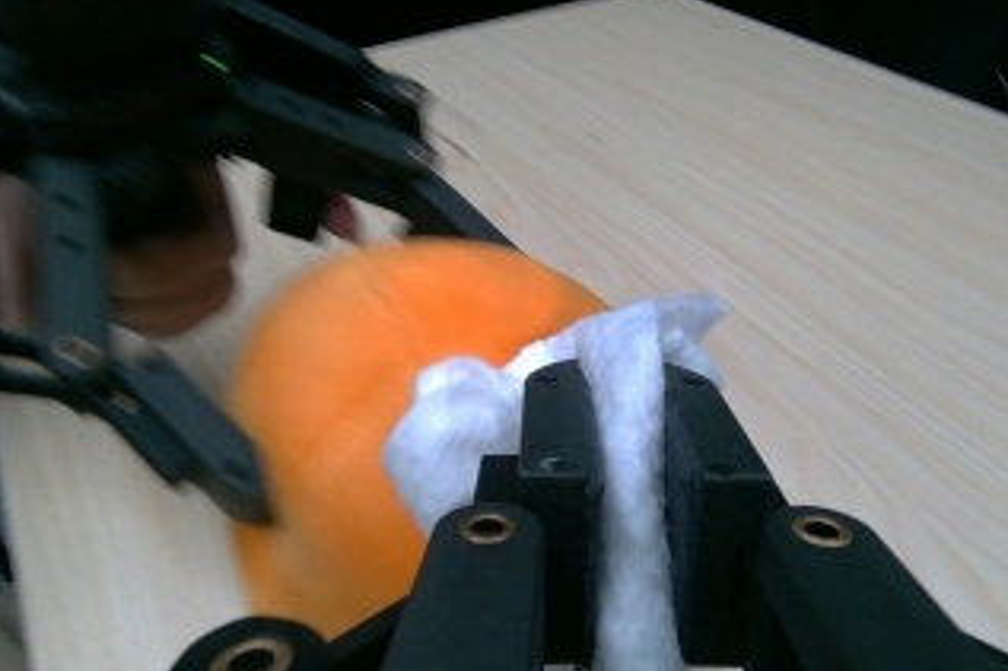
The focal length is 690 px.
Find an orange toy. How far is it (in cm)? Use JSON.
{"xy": [402, 306], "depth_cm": 12.4}
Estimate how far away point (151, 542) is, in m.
0.230
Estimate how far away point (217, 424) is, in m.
0.132
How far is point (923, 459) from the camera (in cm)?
25.6
